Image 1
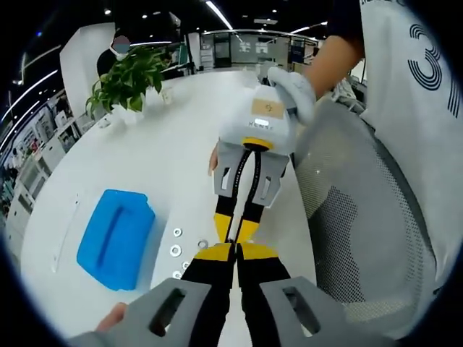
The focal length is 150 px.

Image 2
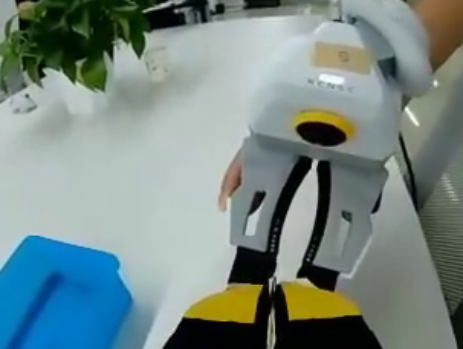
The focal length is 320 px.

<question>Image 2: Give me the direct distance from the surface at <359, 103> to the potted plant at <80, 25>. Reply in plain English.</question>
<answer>The Euclidean distance from the surface at <359, 103> to the potted plant at <80, 25> measures 552 mm.</answer>
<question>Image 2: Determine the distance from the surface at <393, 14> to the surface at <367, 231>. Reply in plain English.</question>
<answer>The actual distance between the surface at <393, 14> and the surface at <367, 231> is close to 114 mm.</answer>
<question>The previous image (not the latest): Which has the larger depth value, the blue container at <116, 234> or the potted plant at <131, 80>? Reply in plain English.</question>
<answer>Depth comparison of the blue container at <116, 234> and the potted plant at <131, 80>: the farther is the potted plant.</answer>
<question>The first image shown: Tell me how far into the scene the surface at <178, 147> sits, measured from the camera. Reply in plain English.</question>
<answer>The camera sees the surface at <178, 147> at a depth of 393 mm.</answer>
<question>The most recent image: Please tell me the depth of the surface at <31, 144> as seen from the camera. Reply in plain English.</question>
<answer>The depth of the surface at <31, 144> is 590 mm.</answer>
